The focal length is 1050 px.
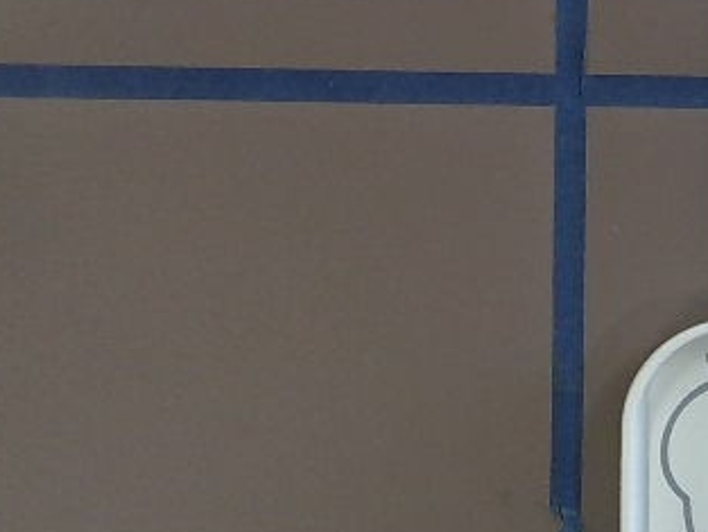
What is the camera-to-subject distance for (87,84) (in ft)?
1.081

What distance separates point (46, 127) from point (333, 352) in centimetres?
10.9

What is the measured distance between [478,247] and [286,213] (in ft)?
0.197

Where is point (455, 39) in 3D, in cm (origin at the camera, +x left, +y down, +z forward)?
(-3.1, -7.0, 32.5)

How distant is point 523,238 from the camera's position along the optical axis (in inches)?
12.79

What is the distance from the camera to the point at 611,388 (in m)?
0.324

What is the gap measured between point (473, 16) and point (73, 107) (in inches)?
4.88

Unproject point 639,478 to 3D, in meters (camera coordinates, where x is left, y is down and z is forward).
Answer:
(-0.088, 0.066, 0.317)

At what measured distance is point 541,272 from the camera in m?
0.325

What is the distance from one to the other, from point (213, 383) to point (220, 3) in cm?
11.5

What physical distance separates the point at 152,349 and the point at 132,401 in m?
0.017

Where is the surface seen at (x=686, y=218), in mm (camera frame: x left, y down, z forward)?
(-104, -15, 322)

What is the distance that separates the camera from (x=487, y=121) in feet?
1.065

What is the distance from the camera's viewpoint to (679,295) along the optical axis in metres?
0.323

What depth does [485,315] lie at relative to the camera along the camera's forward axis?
1.068ft

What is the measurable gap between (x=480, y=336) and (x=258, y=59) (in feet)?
0.355

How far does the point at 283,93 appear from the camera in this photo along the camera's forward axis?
327 mm

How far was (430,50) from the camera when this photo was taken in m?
0.325
